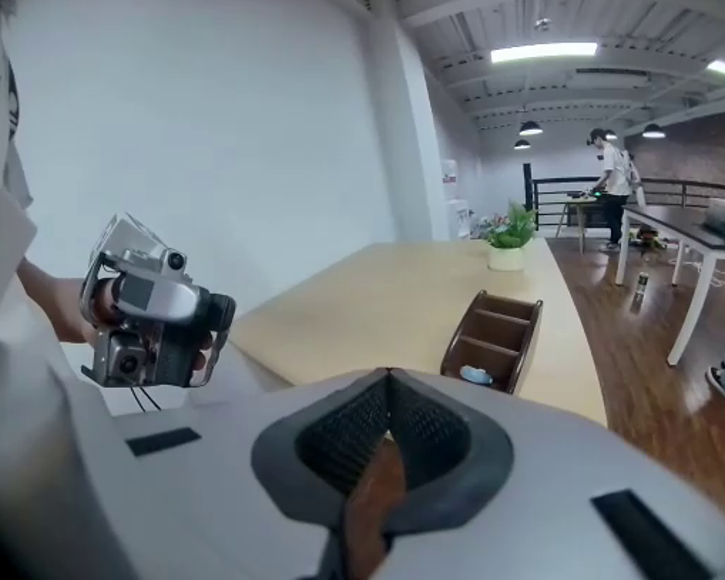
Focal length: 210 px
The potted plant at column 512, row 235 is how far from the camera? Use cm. 52.9 centimeters
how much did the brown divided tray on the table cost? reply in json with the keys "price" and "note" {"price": null, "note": "can't tell the price from the photo"}
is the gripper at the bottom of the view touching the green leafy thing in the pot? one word no
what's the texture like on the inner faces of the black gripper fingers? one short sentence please they're covered in a fine, bumpy grid-like texture.
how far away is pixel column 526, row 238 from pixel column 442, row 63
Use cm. 321.6 centimeters
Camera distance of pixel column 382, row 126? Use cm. 119.0 centimeters
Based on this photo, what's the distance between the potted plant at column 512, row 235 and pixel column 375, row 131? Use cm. 113.9 centimeters
